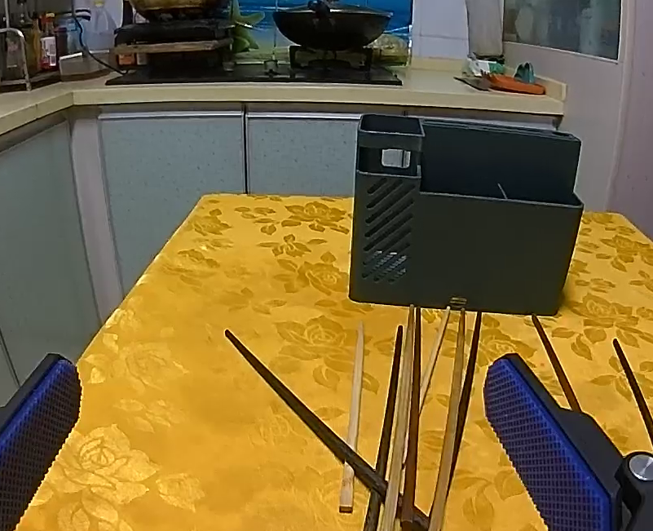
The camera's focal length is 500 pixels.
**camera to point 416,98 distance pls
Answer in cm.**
107.3 centimetres

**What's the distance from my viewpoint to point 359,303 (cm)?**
47.5 centimetres

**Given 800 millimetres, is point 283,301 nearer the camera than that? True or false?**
true

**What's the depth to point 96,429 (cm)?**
30.8 centimetres

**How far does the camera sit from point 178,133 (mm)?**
1105 millimetres

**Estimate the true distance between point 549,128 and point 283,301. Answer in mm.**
926 millimetres

